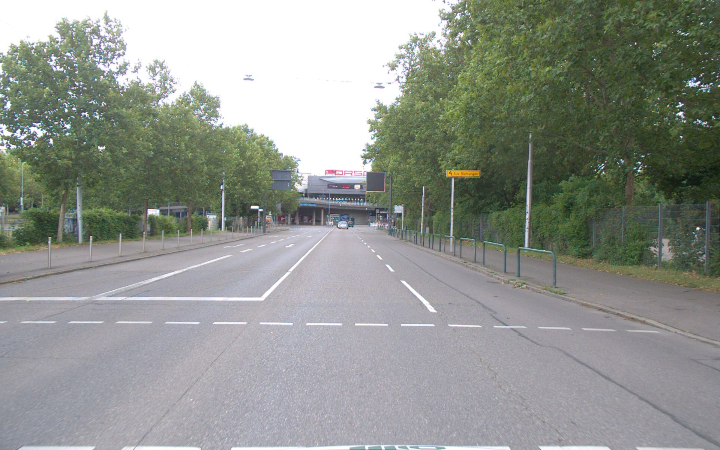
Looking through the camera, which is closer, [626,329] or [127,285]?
[626,329]

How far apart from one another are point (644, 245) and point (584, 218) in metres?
4.52

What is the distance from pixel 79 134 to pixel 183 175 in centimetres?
1578

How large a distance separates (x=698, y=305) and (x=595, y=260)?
38.9ft

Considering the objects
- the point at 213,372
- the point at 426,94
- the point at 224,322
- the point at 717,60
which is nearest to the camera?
the point at 213,372

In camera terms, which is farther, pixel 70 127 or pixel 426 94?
pixel 426 94

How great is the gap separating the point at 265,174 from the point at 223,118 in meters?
20.5

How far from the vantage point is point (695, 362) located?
7128 mm

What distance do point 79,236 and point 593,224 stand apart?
2332cm

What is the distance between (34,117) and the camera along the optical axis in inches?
978

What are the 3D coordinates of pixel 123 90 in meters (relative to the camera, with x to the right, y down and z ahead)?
(-11.40, -5.87, 28.46)

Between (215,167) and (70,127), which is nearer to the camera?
(70,127)

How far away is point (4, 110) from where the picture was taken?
24703mm

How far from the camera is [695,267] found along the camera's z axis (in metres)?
18.8

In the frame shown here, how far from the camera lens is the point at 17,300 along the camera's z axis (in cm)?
1165

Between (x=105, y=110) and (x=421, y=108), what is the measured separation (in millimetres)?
21635

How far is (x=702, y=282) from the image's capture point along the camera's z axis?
14.9 metres

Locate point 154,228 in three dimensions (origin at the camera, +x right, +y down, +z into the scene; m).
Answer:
(-15.43, 0.47, 44.18)

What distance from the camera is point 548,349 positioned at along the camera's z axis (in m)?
7.55

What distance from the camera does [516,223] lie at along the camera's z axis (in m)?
34.3

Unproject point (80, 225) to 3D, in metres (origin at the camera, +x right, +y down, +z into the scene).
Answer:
(-13.67, 0.20, 29.03)

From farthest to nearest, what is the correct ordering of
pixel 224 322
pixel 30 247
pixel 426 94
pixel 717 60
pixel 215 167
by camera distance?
pixel 215 167 → pixel 426 94 → pixel 30 247 → pixel 717 60 → pixel 224 322

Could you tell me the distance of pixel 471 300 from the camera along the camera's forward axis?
1245 centimetres
